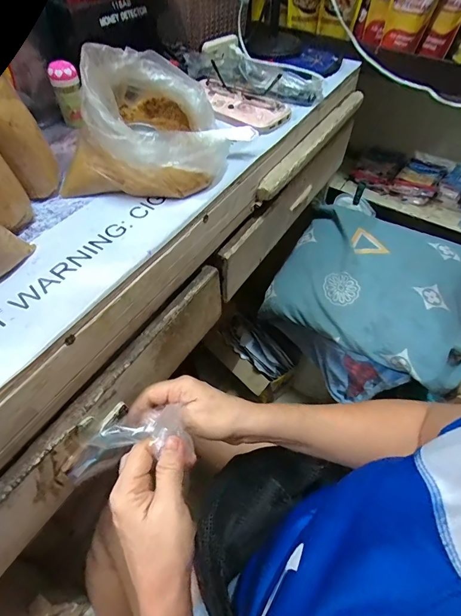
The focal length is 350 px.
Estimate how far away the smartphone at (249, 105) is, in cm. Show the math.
Opposite edges: (199, 83), (290, 114)
True size across the view ≈ 14.4 cm
Apparent size = √((290 - 199)² + (114 - 83)²) = 96 px
Distance from the camera = focal length × true size / apparent size = 350 × 14.4 / 96 = 52.5 cm
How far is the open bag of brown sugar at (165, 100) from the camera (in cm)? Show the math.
Opposite edges: (79, 133), (256, 133)
True size across the view ≈ 19.6 cm
Apparent size = 256 - 79 = 177 px
Distance from the camera = focal length × true size / apparent size = 350 × 19.6 / 177 = 38.8 cm
